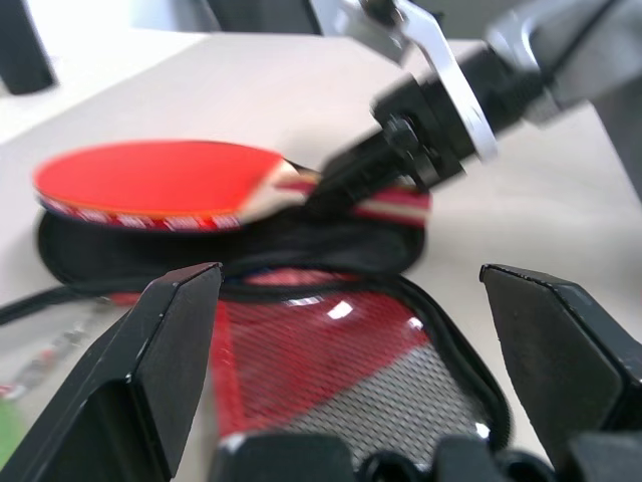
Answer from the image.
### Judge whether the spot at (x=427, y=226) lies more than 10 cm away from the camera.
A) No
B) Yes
B

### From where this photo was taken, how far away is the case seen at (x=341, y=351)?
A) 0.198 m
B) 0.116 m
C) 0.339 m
A

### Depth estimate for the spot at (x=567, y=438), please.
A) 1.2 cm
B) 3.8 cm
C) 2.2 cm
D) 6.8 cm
D

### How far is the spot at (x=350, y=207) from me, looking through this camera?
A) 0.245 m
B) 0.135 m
A

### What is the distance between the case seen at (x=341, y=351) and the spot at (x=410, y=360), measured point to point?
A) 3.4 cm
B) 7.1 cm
A

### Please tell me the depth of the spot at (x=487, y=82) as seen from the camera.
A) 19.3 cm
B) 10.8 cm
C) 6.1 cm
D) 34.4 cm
A

